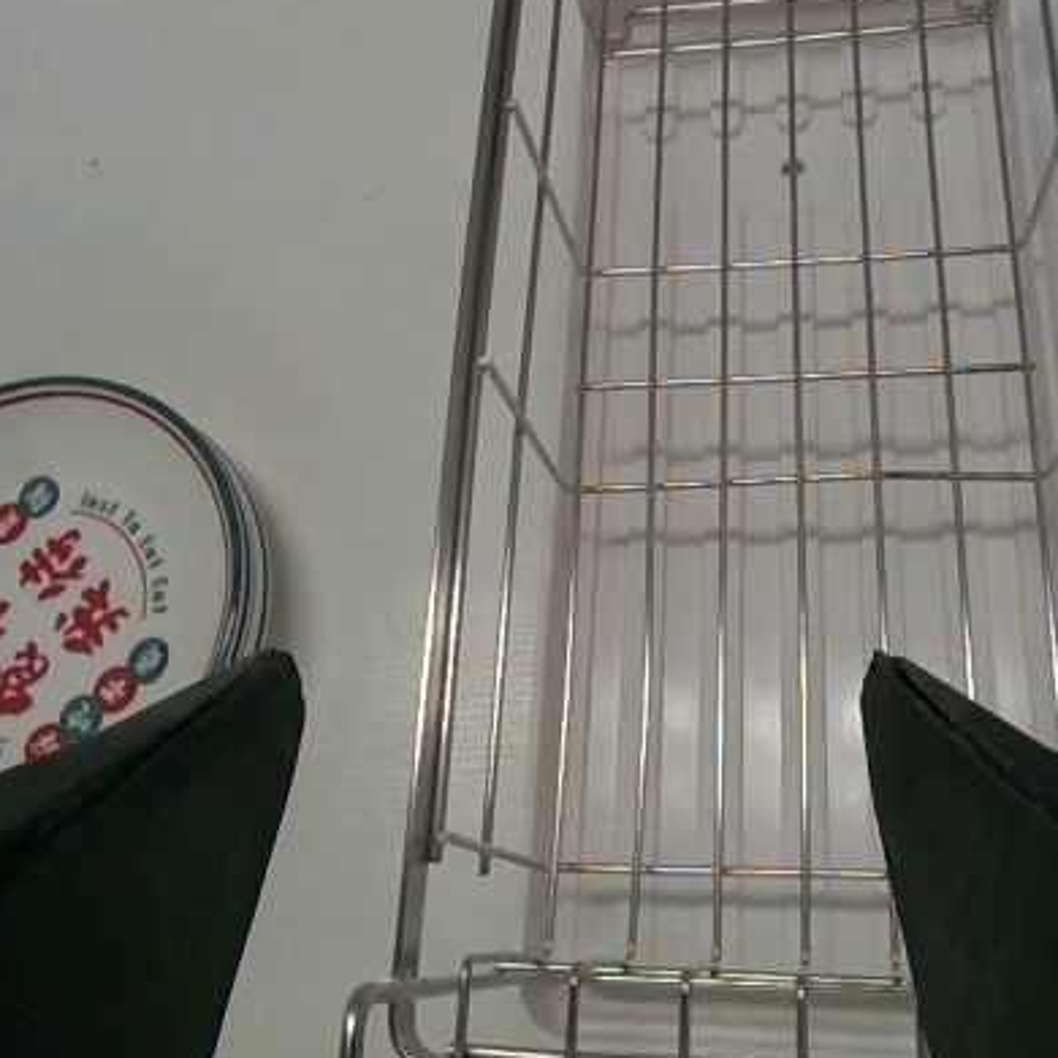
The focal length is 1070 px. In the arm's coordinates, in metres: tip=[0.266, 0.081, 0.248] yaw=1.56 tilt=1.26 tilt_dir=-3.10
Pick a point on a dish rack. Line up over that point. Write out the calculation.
Dish rack: pixel (815, 386)
Where the gripper would land: (728, 853)
Offset right in the image ≈ 0.039 m
Offset up in the image ≈ 0.172 m
Image right, in the arm's axes = (cos(yaw), sin(yaw)) = (cos(1.56), sin(1.56)) = (0.011, 1.000)
Image up, in the arm's axes = (-sin(yaw), cos(yaw)) = (-1.000, 0.011)
Move = offset right × image right + offset up × image up = 0.039 × (0.011, 1.000) + 0.172 × (-1.000, 0.011) = (-0.172, 0.041) m
Target = tip + move = (0.266, 0.081) + (-0.172, 0.041) = (0.094, 0.122) m
Distance to move = √((-0.172)² + 0.041²) = 0.177 m
Lined up to begin with (within 0.02 m)? 0.177 ≥ 0.02, so no
